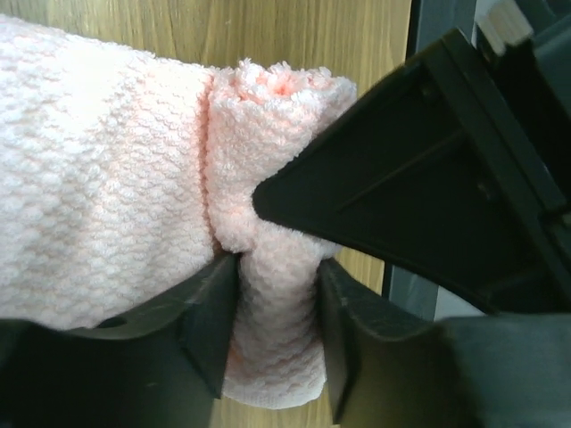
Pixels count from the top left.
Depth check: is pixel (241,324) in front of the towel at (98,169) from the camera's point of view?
no
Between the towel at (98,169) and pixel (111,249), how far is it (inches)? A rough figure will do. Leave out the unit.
1
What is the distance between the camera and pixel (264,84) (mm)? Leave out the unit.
113
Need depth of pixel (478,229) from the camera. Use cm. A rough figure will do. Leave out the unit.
10
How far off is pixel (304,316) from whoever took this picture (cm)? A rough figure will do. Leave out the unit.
13
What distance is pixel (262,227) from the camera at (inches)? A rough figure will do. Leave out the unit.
5
